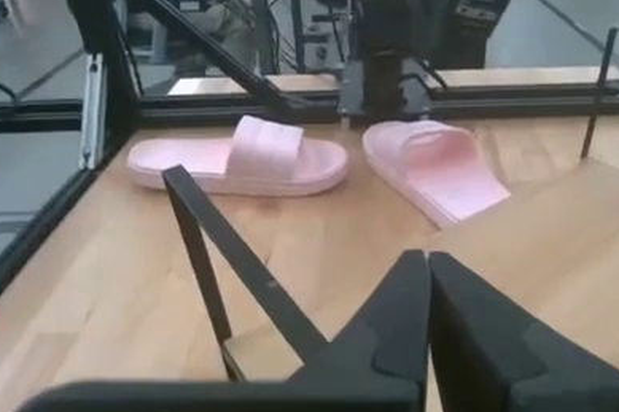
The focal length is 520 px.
Find the true width of the wide strap seen at 264,140. Use m. 0.068 m
i need the depth for the wide strap seen at 264,140
Use m. 0.546 m
